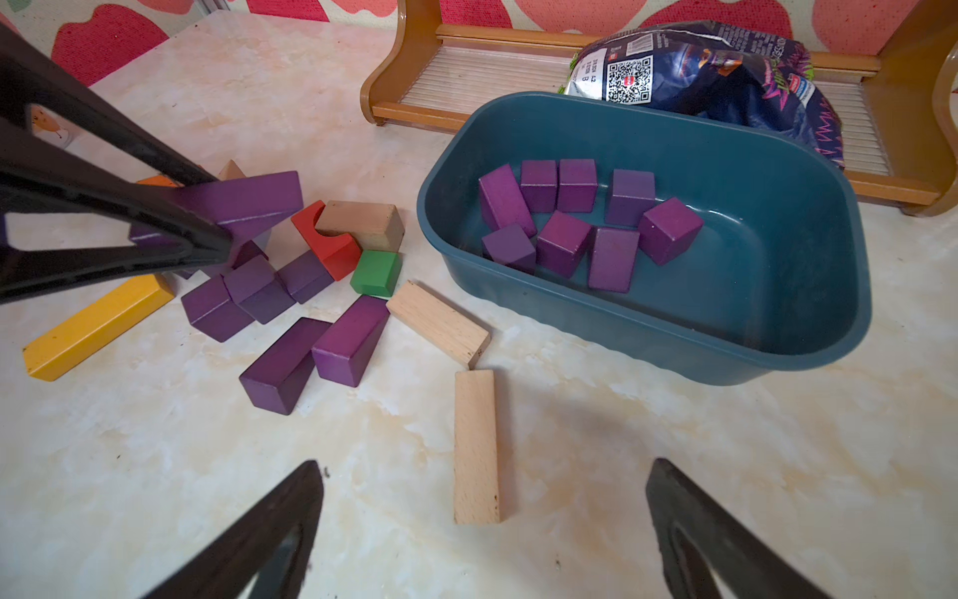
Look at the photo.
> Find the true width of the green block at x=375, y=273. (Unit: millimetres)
Approximately 33 millimetres
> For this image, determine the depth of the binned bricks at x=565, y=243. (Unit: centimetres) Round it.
Approximately 23 centimetres
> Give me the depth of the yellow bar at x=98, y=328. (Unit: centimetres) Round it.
Approximately 25 centimetres
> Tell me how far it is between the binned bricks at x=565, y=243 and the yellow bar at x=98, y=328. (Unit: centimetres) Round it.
Approximately 35 centimetres
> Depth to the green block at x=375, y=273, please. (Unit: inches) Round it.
Approximately 10 inches
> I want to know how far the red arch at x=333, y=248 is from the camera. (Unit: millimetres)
Approximately 257 millimetres
